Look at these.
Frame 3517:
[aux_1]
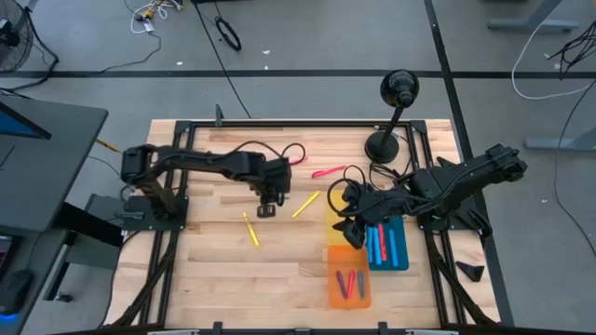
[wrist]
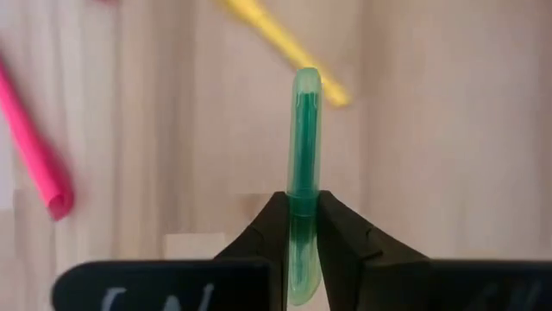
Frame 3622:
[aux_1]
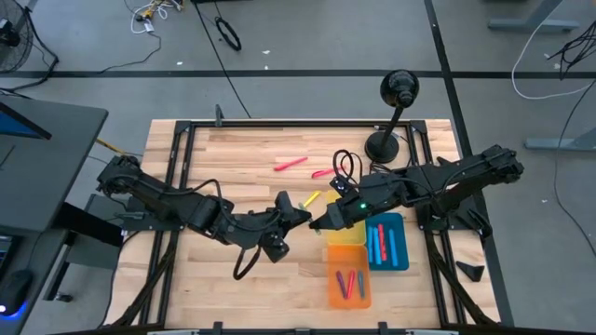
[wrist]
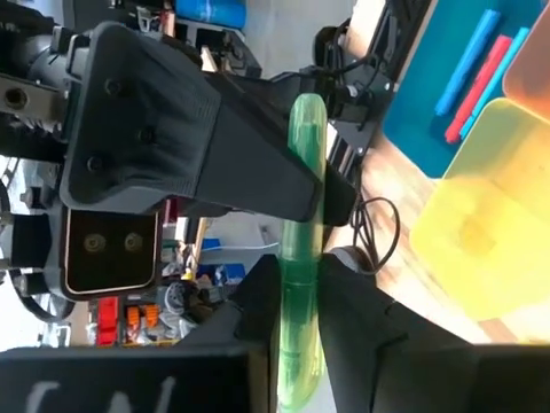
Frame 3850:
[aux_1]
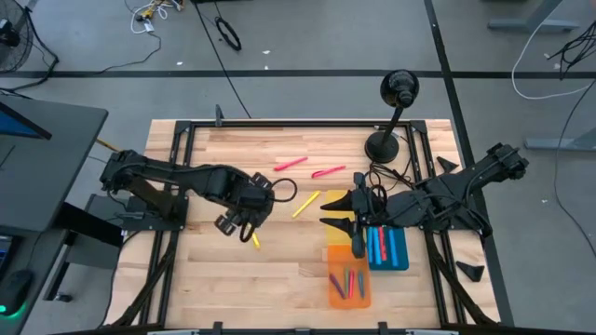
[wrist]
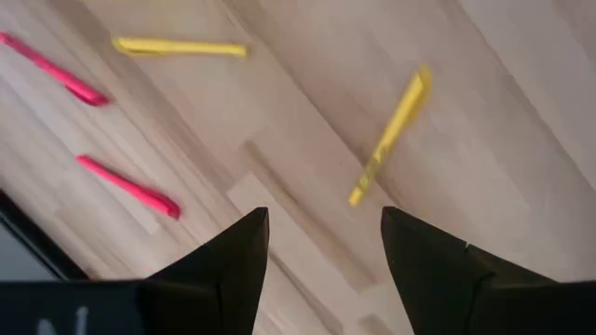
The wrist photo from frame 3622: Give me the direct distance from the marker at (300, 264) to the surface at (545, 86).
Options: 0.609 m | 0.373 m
0.373 m
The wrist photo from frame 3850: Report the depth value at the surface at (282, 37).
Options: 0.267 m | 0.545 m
0.267 m
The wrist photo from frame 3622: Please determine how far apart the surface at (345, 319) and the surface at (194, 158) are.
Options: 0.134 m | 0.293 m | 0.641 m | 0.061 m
0.061 m
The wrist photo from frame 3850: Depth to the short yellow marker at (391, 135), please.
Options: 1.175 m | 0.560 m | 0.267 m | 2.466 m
0.267 m
